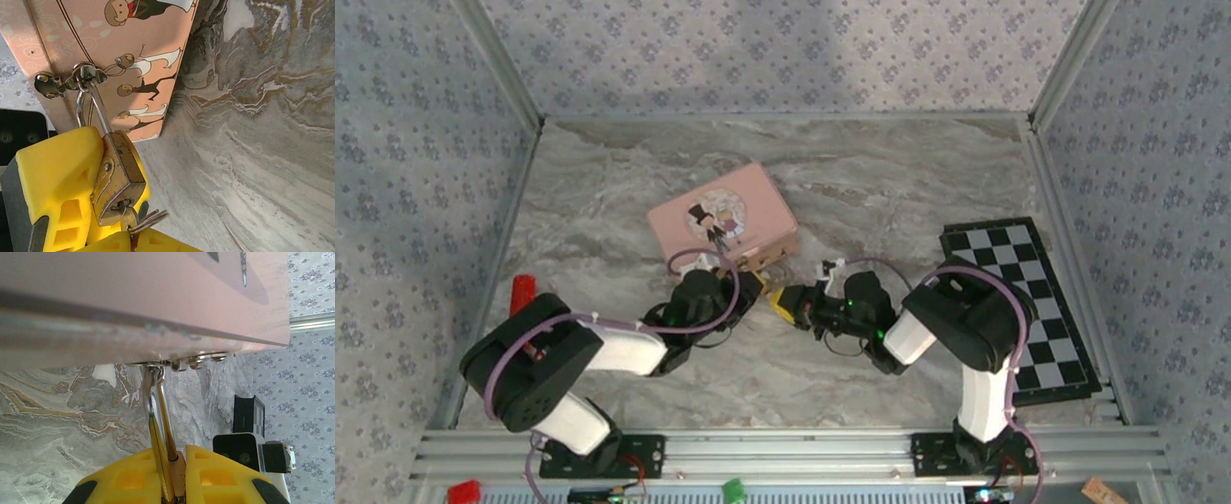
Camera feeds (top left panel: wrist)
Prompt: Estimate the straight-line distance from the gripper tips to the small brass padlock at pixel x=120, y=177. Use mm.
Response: 25

